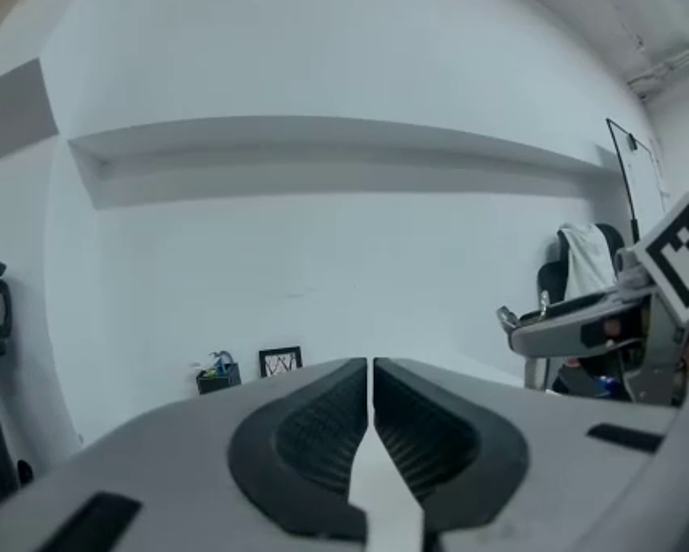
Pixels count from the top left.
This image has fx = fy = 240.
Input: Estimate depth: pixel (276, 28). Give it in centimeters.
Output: 47.0 cm, roughly.
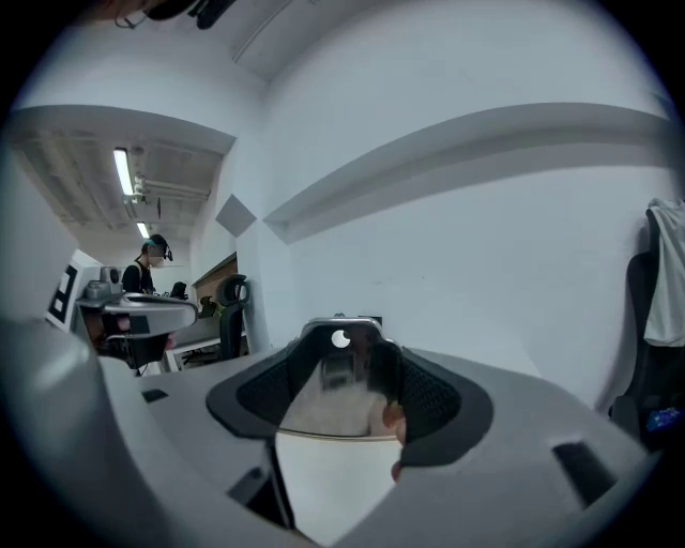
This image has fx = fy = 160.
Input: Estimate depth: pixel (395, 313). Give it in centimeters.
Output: 61.4 cm, roughly.
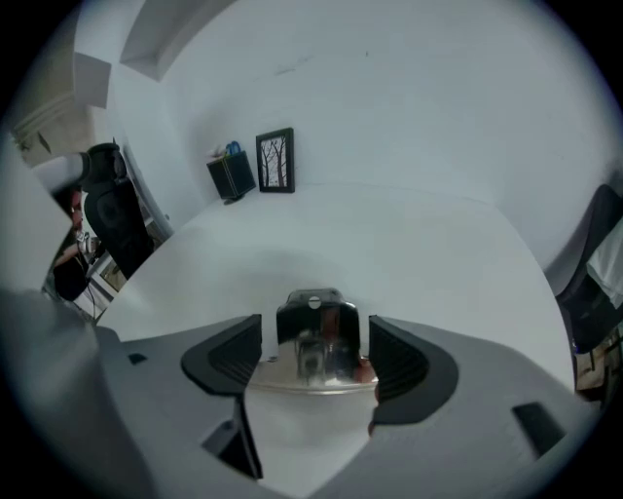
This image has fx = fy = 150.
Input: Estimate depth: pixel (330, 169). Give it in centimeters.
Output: 34.1 cm, roughly.
